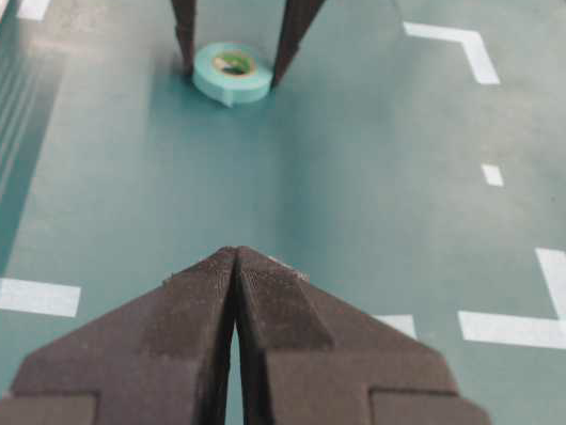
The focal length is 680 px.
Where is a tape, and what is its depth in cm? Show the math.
Location: (232, 75)
Edge pixels: (193, 74), (271, 74)
Size in the image = 271 − 193 = 78 px
True size ≈ 5.3 cm
Distance from the camera = focal length × true size / size in the image = 680 × 5.3 / 78 = 46.2 cm
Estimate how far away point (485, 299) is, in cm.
36.4
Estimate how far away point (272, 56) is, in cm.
48.8
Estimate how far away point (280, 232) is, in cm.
37.6
